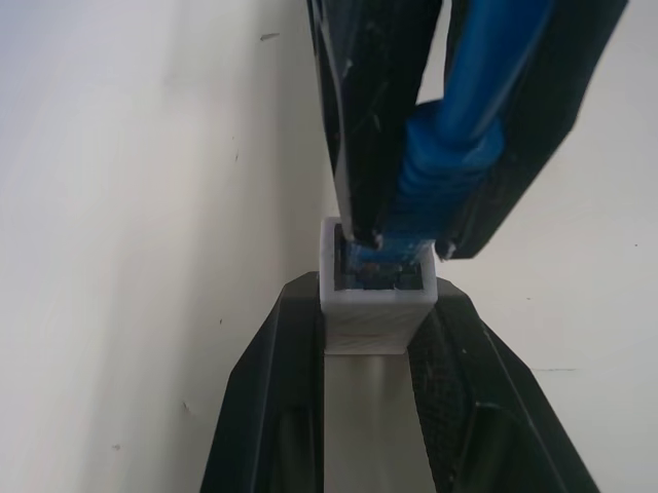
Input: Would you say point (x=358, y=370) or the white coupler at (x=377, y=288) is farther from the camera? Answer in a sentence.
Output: Point (x=358, y=370) is the farther one.
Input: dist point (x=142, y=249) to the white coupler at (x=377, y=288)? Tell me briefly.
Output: Somewhere around 72 millimeters.
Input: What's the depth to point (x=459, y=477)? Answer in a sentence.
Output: I'd say 64 millimeters.
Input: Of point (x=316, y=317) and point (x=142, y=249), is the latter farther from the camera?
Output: Yes.
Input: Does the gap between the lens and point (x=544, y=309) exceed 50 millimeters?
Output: Yes.
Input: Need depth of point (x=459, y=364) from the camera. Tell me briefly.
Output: Around 64 millimeters.
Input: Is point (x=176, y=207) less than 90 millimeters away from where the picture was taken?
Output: No.
